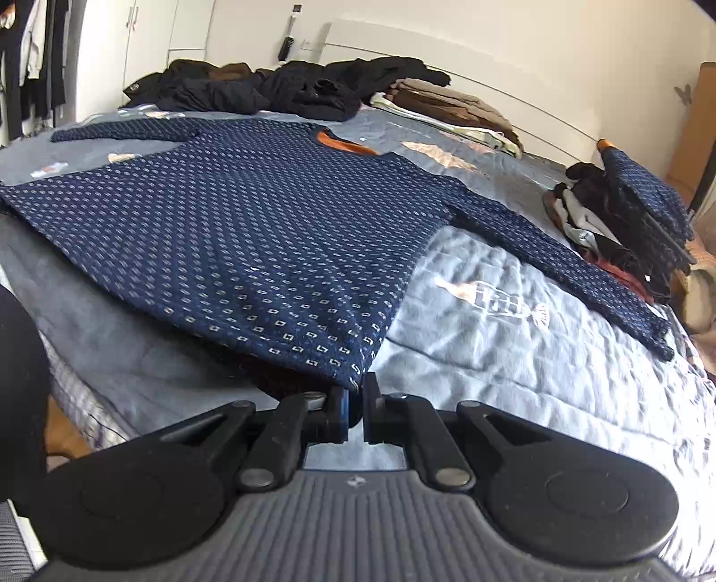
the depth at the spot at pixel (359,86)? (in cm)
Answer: Roughly 131.0 centimeters.
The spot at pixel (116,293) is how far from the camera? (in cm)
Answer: Roughly 19.9 centimeters.
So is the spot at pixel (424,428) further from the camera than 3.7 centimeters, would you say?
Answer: Yep.
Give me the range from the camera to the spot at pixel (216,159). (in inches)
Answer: Roughly 17.1 inches.
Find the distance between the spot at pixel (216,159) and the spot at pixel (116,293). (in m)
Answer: Roughly 0.315 meters.
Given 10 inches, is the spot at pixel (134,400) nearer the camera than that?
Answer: Yep.
